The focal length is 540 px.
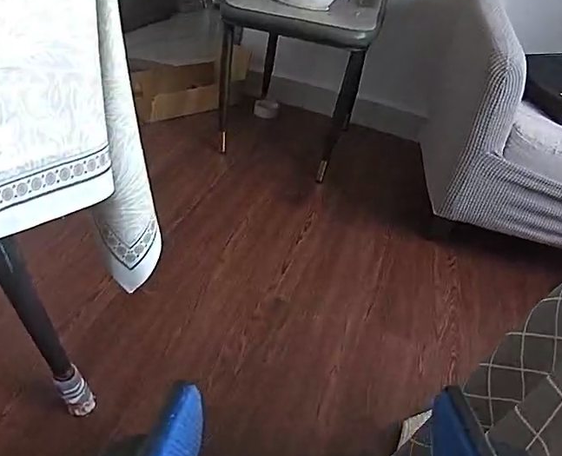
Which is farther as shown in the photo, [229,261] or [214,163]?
[214,163]

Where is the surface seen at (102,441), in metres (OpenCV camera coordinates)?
(-0.279, 0.323, 0.741)

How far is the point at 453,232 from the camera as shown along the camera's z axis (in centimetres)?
137.8

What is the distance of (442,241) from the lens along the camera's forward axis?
1335 mm

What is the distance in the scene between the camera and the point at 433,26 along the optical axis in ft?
5.170

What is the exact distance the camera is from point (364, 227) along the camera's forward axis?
52.45 inches

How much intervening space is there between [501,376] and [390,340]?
22.34 inches

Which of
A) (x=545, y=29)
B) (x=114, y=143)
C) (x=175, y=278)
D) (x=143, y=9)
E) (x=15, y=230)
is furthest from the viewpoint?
(x=143, y=9)

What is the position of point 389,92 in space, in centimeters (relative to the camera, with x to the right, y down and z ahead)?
(36.2, -46.1, 174.3)

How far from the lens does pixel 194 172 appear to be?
1.427m

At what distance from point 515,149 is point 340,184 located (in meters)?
0.531

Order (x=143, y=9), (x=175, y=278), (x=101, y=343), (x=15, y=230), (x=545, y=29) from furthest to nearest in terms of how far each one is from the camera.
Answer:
(x=143, y=9) → (x=545, y=29) → (x=175, y=278) → (x=101, y=343) → (x=15, y=230)

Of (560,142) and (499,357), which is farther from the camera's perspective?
(560,142)

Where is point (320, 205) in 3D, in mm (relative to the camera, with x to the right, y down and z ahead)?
(103, -59, 1380)

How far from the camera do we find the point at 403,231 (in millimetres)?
1343

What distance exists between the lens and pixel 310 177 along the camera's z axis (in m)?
1.496

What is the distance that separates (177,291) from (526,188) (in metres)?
0.794

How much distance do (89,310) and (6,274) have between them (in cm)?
39.7

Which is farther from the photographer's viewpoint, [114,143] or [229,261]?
[229,261]

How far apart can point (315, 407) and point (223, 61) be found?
3.176 feet

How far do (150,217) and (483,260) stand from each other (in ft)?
3.184

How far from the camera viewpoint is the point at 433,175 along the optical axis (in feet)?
4.180

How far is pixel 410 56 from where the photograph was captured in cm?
165.7
